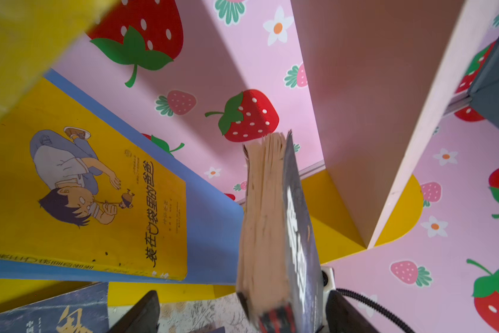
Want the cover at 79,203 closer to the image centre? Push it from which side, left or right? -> left
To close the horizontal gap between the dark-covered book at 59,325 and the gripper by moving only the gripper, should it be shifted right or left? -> left
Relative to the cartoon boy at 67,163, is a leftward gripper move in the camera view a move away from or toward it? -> toward
